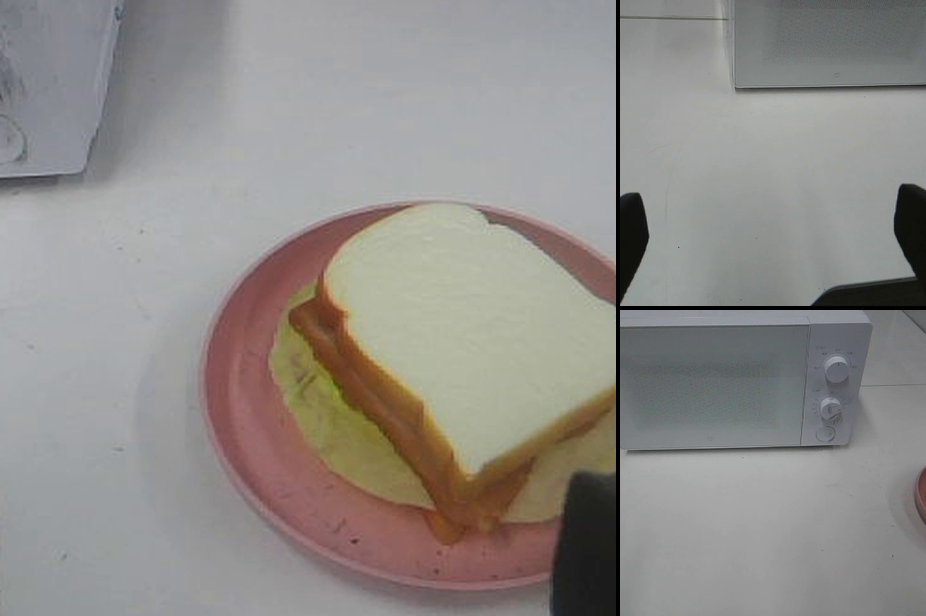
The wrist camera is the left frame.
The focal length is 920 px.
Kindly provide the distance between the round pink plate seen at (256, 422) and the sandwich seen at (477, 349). 11.1 centimeters
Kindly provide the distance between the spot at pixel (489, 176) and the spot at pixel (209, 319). 18.6 centimeters
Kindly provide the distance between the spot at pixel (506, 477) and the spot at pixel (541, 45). 35.6 centimeters
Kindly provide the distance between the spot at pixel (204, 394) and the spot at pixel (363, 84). 27.7 centimeters
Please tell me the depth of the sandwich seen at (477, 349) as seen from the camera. 38.3 centimeters
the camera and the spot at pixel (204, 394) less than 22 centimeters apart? No
